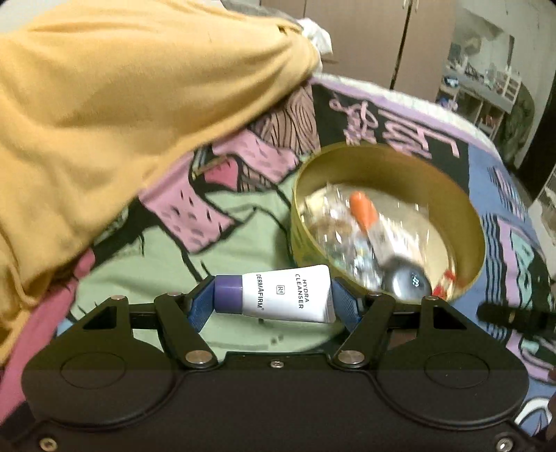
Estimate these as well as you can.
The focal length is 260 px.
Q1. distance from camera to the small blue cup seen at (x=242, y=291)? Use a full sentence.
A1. This photo doesn't show any small blue cup.

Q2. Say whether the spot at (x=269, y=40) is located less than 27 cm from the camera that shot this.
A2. No

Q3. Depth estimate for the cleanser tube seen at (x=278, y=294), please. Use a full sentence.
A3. In this image, the depth of the cleanser tube seen at (x=278, y=294) is roughly 13.1 cm.

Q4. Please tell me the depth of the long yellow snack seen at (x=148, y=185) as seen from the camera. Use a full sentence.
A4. The camera can't see the long yellow snack from here.

